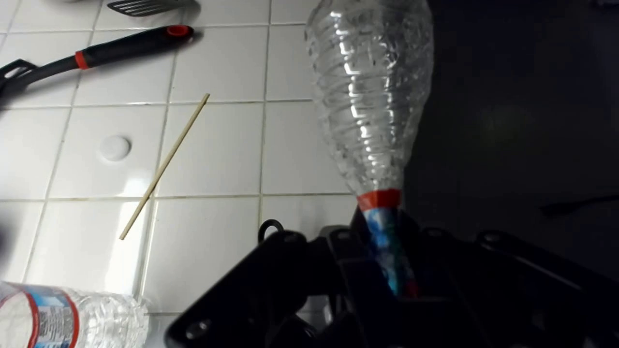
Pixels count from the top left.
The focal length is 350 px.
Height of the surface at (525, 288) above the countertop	0.229 meters
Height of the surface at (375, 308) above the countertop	0.256 meters
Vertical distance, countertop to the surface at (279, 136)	0.000 meters
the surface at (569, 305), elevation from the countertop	0.240 meters
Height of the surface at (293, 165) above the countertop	0.000 meters
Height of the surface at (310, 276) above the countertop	0.218 meters
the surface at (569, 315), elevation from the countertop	0.239 meters
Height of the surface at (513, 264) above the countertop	0.230 meters
